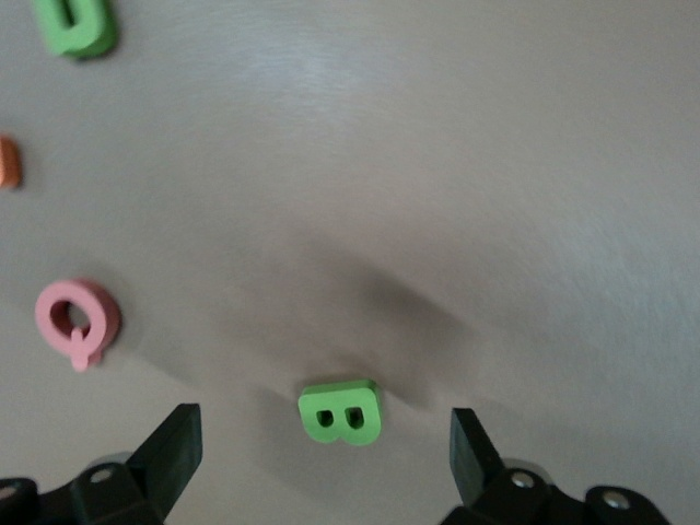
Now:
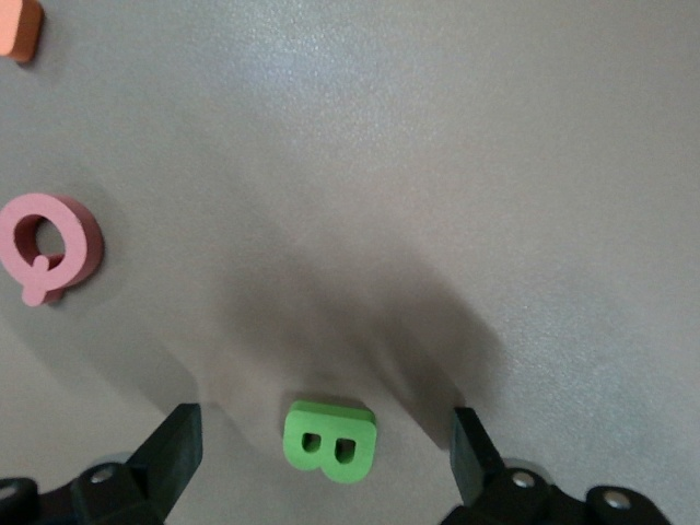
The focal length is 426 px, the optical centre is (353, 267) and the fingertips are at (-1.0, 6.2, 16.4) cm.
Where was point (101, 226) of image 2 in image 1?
[111, 293]
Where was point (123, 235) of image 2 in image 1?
[130, 295]
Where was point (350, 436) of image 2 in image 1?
[355, 404]
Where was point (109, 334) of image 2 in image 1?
[146, 374]
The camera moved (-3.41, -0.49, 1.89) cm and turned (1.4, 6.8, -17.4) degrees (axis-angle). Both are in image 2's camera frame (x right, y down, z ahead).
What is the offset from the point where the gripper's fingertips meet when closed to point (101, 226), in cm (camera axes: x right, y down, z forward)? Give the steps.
Match in image 1: (111, 293)
Lens distortion: small
With the camera's turn undone = (111, 293) rotated by (-1.4, -6.8, 17.4) degrees = (42, 218)
Shift in x = 42 - 101 = -59 px
Pixels from centre = 42 - 353 = -311 px
Depth = (focal length * move right - pixels from centre * move ahead) / shift = (426 * (-3.41) - (-311) * 1.89) / (-59) = (-1452.66 - (-587.79)) / (-59) = -864.87 / (-59) = 14.7 cm
Right of the camera: about -8.9 cm
Down from the camera: about -1.4 cm
From the fingertips = (right, down, depth) - fingertips = (-8.9, -1.4, 14.7) - (-1.0, 6.2, 16.4) = (-7.9, -7.6, -1.7) cm
Between the fingers? no
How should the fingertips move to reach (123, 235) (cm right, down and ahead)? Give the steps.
Match in image 1: (130, 295)
Lens distortion: small
With the camera's turn undone = (130, 295) rotated by (-1.4, -6.8, 17.4) degrees = (62, 227)
Shift in x = 62 - 123 = -61 px
Pixels from centre = 62 - 353 = -291 px
Depth = (focal length * move right - pixels from centre * move ahead) / shift = (426 * (-3.41) - (-291) * 1.89) / (-61) = (-1452.66 - (-549.99)) / (-61) = -902.67 / (-61) = 14.8 cm
Right of the camera = (x - centre x) * depth / focal length = (123 - 353) * 14.8 / 426 = -8.0 cm
Down from the camera = (y - centre y) * depth / focal length = (235 - 267) * 14.8 / 426 = -1.1 cm
From the fingertips = (right, down, depth) - fingertips = (-8.0, -1.1, 14.8) - (-1.0, 6.2, 16.4) = (-7.0, -7.3, -1.6) cm
Between the fingers? no
